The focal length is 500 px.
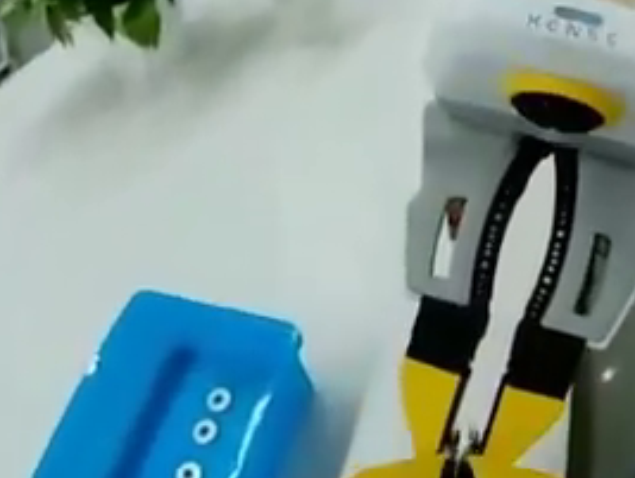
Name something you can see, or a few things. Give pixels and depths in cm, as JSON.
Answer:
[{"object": "blue container", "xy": [101, 426], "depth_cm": 26.5}]

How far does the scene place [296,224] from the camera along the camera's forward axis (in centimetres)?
39.6

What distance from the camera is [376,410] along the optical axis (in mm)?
269

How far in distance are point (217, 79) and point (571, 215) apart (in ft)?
1.906

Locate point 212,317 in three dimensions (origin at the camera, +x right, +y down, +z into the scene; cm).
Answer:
(-6.1, 4.4, 28.3)

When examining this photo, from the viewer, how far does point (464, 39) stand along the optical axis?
0.092 metres

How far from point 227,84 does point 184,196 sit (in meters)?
0.223

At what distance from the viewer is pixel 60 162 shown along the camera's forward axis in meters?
0.577

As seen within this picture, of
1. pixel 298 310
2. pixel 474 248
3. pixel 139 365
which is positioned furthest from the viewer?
pixel 298 310

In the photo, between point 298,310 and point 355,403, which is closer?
point 355,403

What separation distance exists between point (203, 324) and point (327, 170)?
0.200 meters

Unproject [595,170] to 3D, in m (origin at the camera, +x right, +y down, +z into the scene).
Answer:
(0.082, -0.021, 0.132)

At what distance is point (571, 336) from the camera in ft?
0.450

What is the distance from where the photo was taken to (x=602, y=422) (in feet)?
0.791

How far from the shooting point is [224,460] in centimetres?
26.4

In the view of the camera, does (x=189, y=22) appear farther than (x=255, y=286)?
Yes

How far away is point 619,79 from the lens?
8.0 centimetres
